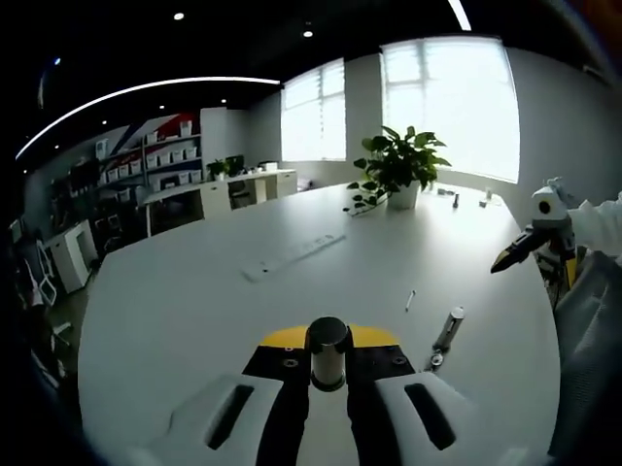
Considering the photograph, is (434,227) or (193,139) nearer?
(434,227)

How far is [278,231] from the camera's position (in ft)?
2.079

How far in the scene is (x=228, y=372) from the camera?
0.637 feet

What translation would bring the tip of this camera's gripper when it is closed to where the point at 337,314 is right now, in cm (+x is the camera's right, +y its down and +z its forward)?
(1.7, 6.0, 18.4)

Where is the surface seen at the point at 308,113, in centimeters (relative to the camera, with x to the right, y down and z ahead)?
(-28.9, -230.9, 333.0)

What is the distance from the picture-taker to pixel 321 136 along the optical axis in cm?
330.2

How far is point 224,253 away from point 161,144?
16.903ft

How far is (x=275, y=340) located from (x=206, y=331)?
243 millimetres

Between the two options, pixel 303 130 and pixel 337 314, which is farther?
pixel 303 130

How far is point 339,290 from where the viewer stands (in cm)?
35.3

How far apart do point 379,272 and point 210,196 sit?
2703mm

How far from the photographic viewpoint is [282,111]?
3709 mm

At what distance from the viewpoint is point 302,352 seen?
81 mm

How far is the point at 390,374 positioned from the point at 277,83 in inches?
187.68

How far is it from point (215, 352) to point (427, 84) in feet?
9.625

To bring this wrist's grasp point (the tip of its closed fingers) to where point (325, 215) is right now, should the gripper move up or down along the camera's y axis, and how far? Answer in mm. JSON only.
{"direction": "up", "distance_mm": 142}

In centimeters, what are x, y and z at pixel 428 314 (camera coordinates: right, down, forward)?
(16.4, 12.2, 27.9)

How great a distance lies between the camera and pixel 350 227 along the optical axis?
25.28 inches

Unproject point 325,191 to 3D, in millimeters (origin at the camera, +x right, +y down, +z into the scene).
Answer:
(6, -276, 1236)

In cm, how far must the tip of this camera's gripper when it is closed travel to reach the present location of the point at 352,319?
18.6

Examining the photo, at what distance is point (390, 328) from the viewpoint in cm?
26.3

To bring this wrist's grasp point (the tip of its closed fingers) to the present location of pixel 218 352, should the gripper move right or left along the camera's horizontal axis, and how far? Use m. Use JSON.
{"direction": "left", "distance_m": 0.147}

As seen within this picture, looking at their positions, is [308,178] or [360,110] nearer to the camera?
[360,110]

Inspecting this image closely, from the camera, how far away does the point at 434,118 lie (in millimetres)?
1912

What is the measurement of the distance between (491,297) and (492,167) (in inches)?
88.13

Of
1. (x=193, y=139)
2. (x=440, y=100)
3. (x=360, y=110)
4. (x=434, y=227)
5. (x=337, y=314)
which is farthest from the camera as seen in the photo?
(x=193, y=139)

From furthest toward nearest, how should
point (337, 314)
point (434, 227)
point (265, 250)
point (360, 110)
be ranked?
point (360, 110) > point (434, 227) > point (265, 250) > point (337, 314)
